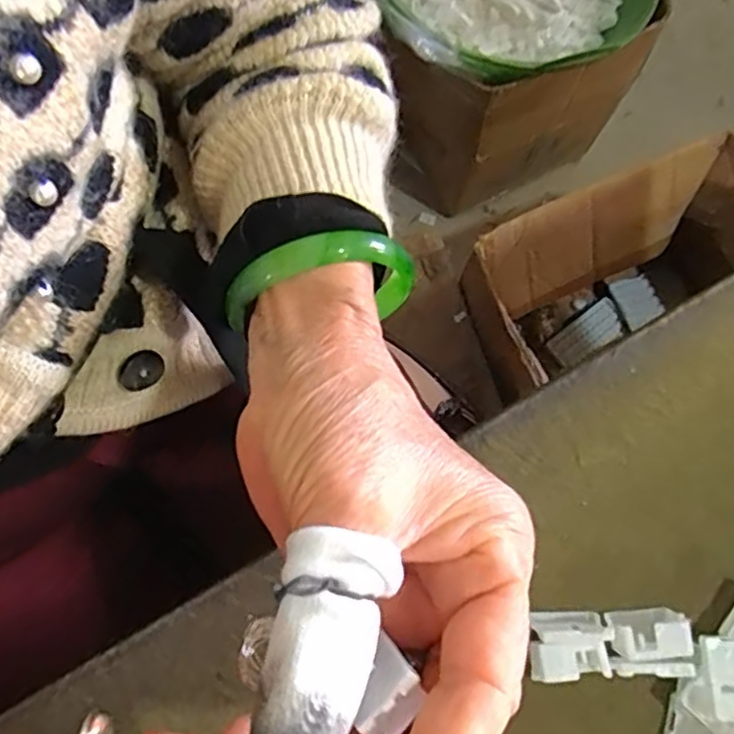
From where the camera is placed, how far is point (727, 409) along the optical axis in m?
0.292

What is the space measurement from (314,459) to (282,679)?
0.050 m

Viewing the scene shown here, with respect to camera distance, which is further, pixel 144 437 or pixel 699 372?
pixel 144 437

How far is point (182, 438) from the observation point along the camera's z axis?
1.119 ft

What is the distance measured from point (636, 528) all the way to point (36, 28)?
278mm

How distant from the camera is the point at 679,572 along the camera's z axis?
27.4 cm

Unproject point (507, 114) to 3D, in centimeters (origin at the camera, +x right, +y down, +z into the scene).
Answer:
(18.3, -33.2, 82.2)

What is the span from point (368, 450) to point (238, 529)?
192 millimetres

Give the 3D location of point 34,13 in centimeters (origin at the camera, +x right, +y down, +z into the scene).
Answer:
(-9.0, -9.5, 15.8)

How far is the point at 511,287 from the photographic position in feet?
2.552

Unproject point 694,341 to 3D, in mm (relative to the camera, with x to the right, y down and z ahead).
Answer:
(146, -13, 299)

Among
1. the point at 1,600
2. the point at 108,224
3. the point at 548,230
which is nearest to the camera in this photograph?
the point at 108,224

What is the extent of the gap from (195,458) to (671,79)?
1151 mm

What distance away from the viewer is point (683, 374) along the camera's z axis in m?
0.294

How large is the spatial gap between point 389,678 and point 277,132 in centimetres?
19.5

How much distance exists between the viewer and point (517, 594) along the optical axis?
6.75 inches

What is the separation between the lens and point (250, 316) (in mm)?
240

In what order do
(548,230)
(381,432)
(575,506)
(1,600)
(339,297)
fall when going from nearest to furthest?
(381,432), (339,297), (575,506), (1,600), (548,230)

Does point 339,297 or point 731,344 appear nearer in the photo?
point 339,297

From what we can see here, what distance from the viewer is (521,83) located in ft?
2.551

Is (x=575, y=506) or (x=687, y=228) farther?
(x=687, y=228)

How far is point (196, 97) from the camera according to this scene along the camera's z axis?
0.276 metres

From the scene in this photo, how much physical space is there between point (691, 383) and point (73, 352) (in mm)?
259
